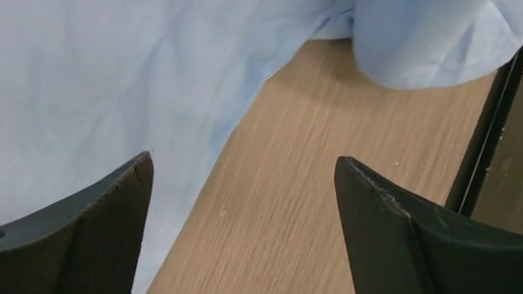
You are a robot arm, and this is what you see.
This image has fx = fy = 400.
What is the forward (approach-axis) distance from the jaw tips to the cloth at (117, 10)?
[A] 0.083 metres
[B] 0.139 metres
[B] 0.139 metres
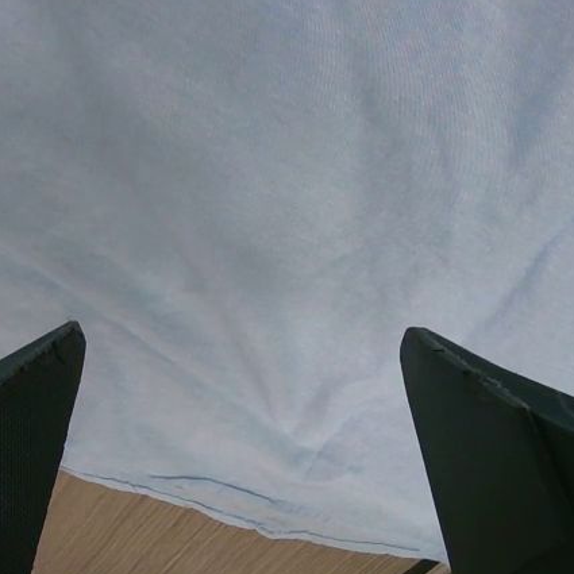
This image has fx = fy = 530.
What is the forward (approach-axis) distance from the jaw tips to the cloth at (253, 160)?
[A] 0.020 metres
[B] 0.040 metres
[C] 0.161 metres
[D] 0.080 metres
[D] 0.080 metres
